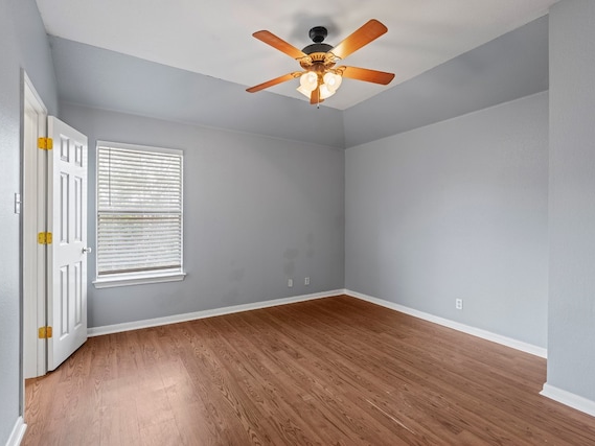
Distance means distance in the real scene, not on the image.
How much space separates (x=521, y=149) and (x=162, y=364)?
4104 millimetres

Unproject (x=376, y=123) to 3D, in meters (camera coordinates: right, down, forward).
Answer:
(1.12, -1.41, 4.38)

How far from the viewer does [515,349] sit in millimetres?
3203

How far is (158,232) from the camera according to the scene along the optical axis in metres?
3.83

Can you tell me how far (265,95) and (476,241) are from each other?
3.08 m

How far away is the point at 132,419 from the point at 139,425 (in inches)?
3.9

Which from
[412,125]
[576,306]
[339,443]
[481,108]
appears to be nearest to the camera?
[339,443]

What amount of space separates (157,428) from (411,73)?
154 inches

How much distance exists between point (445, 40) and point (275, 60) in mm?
1548

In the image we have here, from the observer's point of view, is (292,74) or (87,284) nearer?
(292,74)

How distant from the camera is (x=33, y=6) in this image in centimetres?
213

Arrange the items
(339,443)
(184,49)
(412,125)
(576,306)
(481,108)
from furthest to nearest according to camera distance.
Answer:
(412,125) > (481,108) > (184,49) > (576,306) > (339,443)

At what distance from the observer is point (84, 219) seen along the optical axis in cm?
310

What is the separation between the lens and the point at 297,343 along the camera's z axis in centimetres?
328

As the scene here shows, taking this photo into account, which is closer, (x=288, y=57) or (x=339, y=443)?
(x=339, y=443)

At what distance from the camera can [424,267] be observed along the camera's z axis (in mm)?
4141

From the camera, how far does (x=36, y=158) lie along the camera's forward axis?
8.13 feet

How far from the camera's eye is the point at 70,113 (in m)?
3.28

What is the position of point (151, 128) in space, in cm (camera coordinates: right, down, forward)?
(-181, -116, 372)

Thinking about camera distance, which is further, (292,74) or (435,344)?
(435,344)

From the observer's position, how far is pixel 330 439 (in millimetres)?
1853

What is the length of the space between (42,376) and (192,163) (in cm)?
267

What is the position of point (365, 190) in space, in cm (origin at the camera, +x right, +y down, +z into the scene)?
(110, -53, 500)
